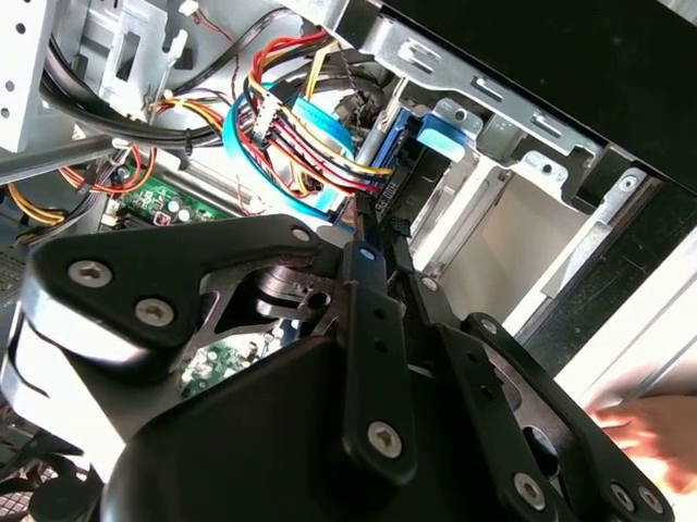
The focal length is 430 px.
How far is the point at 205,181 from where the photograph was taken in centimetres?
32.9

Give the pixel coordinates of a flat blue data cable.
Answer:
(327,125)

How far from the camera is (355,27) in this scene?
0.132m

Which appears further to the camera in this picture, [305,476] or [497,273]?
[497,273]

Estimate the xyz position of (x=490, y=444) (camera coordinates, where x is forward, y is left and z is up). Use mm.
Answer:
(73, -24, -31)

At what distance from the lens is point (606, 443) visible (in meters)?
0.092

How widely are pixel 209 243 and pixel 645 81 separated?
0.432 ft

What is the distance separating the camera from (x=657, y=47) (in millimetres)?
122

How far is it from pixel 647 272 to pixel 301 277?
0.122 meters

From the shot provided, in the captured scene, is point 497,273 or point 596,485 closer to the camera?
point 596,485

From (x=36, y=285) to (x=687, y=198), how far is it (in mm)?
175

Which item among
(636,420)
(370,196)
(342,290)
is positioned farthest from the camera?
(636,420)

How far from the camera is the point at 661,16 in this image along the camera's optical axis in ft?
0.393

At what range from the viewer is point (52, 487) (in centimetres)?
32.3

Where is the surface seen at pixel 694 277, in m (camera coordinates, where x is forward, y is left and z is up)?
(0.333, -0.271, -0.015)

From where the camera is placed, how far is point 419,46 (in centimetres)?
13.2

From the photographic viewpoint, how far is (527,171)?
155mm
